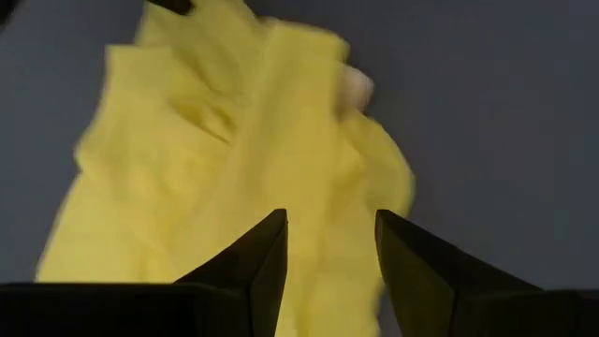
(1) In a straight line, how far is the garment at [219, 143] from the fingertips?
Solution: That's about 117 mm.
